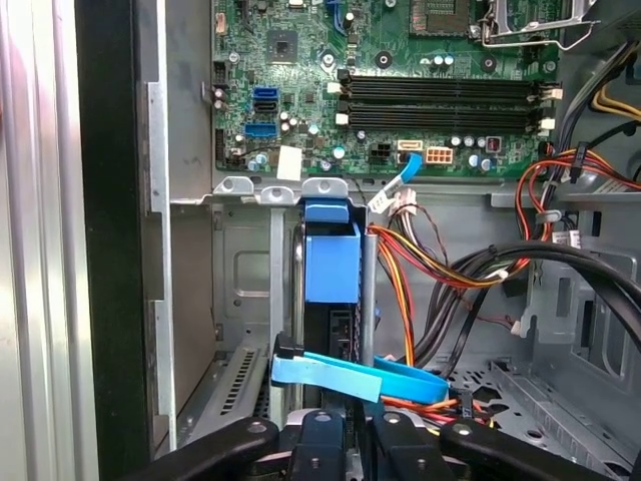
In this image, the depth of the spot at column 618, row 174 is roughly 26 cm.
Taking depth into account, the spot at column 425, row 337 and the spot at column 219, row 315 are 16 cm apart.
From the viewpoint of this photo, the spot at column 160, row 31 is 14 cm away.
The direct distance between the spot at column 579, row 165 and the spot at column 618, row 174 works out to 3 cm.
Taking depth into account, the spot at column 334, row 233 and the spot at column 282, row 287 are 3 cm apart.
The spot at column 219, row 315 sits 32 cm from the camera.
